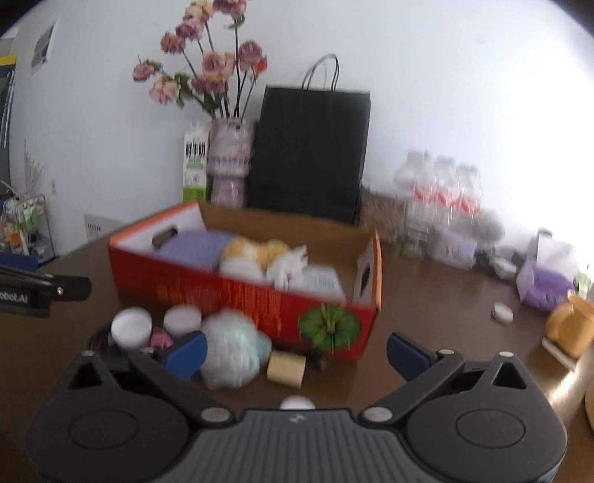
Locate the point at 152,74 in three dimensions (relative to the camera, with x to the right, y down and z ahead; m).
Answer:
(-0.390, -0.518, 0.524)

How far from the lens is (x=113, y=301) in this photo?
30.5 cm

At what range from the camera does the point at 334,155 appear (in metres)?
0.567

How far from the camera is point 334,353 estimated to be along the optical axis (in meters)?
0.269

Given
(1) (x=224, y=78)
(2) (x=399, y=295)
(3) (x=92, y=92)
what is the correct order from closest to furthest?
(2) (x=399, y=295), (1) (x=224, y=78), (3) (x=92, y=92)

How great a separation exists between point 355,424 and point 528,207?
32.17 inches

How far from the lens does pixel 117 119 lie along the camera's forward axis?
806 mm

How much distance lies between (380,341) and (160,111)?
953mm

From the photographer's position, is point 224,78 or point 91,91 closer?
point 224,78

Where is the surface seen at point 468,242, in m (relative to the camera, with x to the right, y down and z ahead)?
(0.378, -0.058, 0.527)

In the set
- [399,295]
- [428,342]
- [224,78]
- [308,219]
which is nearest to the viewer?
[428,342]

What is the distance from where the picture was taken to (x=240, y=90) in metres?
0.536

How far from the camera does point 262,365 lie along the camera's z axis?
253 mm

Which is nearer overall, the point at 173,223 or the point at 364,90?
the point at 173,223

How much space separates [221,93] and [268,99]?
0.112m

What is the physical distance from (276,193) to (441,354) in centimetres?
60.2

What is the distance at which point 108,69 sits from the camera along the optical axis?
712 millimetres

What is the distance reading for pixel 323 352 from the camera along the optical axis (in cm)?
27.2

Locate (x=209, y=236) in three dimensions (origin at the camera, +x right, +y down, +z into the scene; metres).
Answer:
(-0.136, -0.049, 0.411)

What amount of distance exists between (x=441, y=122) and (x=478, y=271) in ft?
1.235

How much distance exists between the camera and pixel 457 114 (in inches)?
20.68

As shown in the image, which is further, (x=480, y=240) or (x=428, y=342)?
(x=480, y=240)

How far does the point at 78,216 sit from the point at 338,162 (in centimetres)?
134.1
